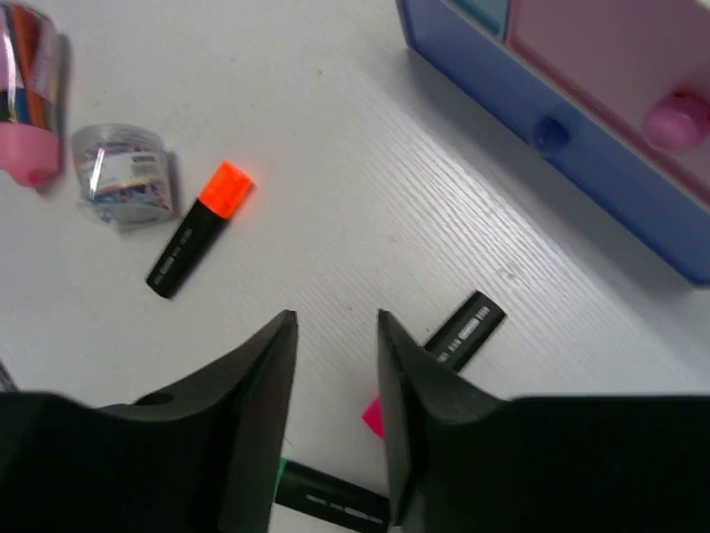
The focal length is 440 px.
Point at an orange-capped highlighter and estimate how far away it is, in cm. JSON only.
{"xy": [220, 199], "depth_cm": 29.6}
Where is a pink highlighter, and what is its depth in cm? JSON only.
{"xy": [457, 341], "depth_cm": 25.4}
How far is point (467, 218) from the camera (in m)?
0.269
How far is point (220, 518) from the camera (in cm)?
7.5
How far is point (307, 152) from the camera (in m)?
0.298
